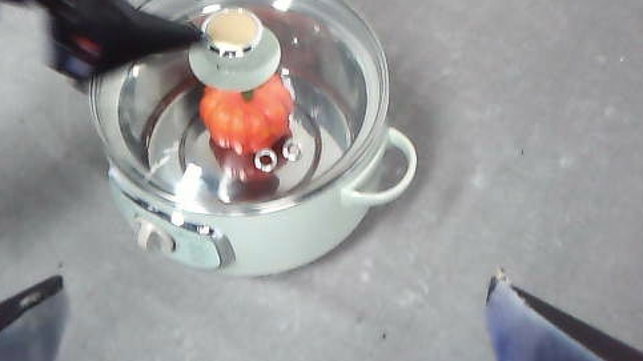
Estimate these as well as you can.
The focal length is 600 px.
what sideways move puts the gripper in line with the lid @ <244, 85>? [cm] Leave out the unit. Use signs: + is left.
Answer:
2.5
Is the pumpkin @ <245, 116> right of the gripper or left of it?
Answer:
left
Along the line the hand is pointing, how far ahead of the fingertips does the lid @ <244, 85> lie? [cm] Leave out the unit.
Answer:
32.5
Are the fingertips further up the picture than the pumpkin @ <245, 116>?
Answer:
no
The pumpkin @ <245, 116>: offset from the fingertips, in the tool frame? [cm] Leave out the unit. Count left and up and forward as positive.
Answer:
(2.8, -6.4, 37.6)
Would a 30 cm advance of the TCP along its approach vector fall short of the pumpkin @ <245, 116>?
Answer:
yes
